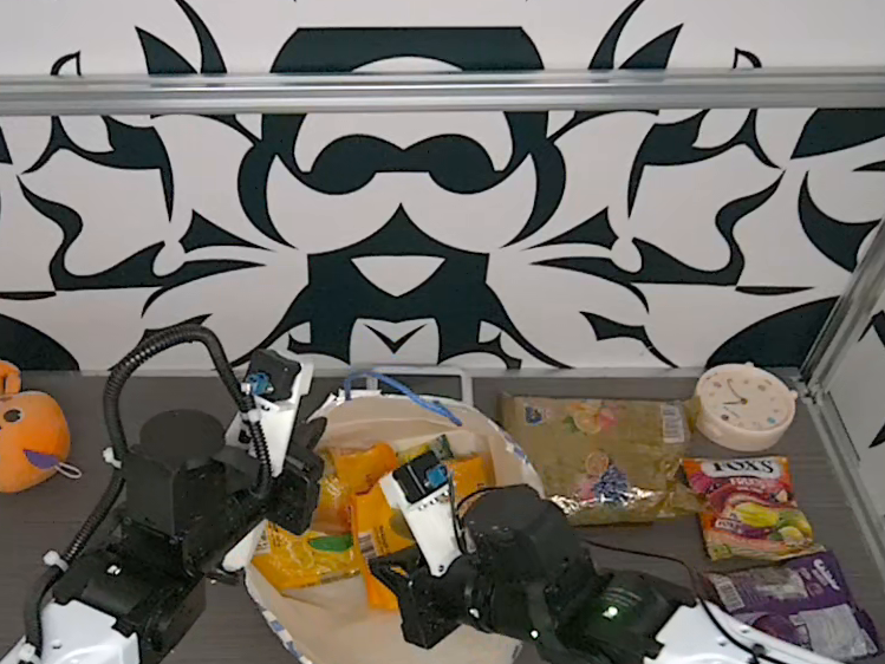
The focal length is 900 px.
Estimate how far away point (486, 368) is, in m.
1.251
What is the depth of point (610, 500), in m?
1.034
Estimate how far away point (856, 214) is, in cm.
108.8
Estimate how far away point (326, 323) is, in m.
1.220
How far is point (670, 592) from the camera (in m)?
0.593
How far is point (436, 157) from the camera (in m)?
1.039
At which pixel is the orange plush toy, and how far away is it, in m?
(15, 435), 1.052 m
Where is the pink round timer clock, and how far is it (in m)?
(742, 407), 1.168 m
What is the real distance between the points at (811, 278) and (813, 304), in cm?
5.0
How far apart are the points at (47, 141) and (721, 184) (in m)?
0.785
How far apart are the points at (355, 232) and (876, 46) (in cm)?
59.3
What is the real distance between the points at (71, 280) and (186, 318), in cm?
15.4
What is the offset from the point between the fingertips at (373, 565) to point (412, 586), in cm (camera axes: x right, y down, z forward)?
2.8, 0.4, -11.0
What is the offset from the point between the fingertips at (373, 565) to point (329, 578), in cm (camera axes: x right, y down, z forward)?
-4.7, 3.7, 20.1
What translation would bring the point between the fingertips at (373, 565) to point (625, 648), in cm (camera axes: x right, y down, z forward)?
15.5, 2.7, -23.5
